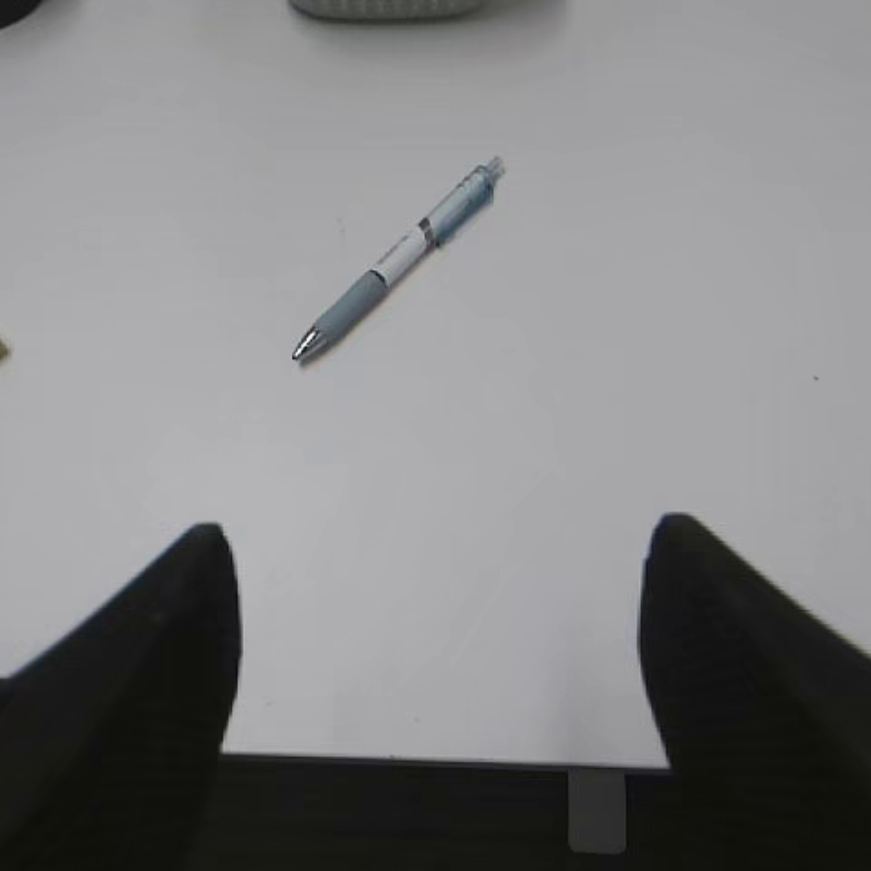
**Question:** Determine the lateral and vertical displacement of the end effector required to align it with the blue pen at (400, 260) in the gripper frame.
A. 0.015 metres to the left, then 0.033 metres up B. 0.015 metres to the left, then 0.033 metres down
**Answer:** B.

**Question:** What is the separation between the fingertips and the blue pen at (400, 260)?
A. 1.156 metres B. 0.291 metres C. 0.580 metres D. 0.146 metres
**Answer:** B.

